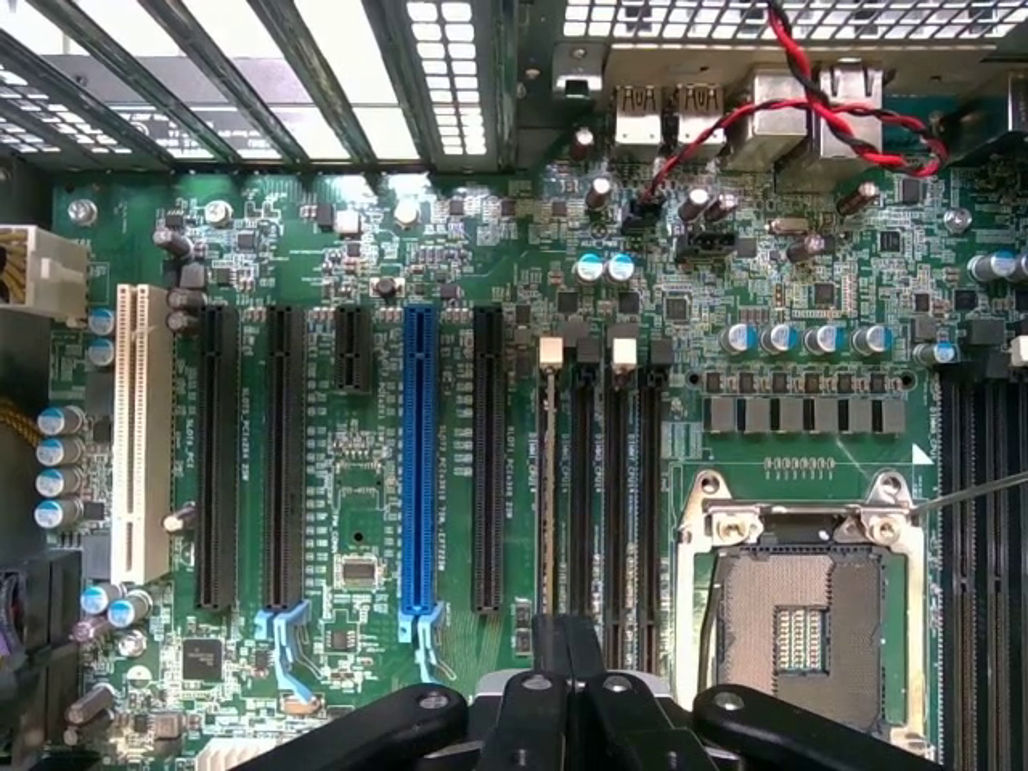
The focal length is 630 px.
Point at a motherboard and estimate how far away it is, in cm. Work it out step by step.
Position in the image: (391, 418)
Edge pixels: (44, 469), (945, 453)
Apparent span = sqrt((945 - 44)^2 + (469 - 453)^2) = 901 px
True span: about 27.4 cm
Distance = focal length * true span / apparent span = 630 * 27.4 / 901 = 19.2 cm
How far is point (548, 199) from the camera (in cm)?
19.6
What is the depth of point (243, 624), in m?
0.192
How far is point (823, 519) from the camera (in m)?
0.193
